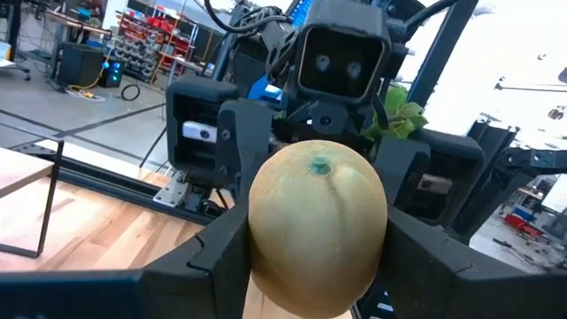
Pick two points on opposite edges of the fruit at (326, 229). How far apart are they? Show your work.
Physical span ≈ 4.1 cm
Endpoints: (250, 229), (384, 229)
Span in the image = 384 - 250 = 134 px
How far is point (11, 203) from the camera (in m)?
0.475
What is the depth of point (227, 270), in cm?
7.0
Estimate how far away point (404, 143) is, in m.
0.156
